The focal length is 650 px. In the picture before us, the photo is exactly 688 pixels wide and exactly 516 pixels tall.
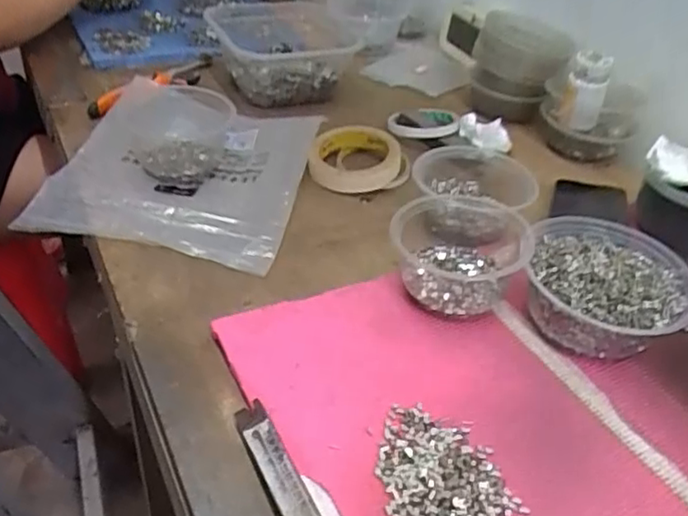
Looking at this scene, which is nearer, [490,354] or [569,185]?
[490,354]

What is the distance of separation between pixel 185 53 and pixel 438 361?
0.631 metres

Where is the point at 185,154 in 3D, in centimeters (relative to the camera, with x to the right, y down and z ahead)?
(-16.7, -10.9, 68.8)

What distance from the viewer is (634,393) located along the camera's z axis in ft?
1.599

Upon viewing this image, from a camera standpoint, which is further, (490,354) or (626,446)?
(490,354)

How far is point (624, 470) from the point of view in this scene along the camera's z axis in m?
0.430

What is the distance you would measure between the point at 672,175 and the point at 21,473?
1.067 m

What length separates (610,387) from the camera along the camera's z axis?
49.6 cm

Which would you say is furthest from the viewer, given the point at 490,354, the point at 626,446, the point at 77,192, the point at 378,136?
the point at 378,136

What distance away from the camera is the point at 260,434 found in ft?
1.384

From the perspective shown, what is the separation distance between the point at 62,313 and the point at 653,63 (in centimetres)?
112.2

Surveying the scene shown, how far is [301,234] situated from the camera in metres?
0.606

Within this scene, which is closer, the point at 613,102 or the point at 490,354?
the point at 490,354

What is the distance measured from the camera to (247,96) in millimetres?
812

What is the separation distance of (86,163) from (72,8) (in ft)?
1.383

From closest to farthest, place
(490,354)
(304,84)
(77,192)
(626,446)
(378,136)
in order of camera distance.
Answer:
(626,446) < (490,354) < (77,192) < (378,136) < (304,84)

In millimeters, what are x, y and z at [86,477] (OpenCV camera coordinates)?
(-387, 331, 980)

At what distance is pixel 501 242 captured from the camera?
59.7 centimetres

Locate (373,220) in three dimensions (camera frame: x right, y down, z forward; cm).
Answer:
(2.9, -3.7, 63.6)

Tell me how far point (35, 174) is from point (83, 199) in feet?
1.263

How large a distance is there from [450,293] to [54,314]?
99.8 centimetres

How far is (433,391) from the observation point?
0.458m

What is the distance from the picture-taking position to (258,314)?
50.4cm
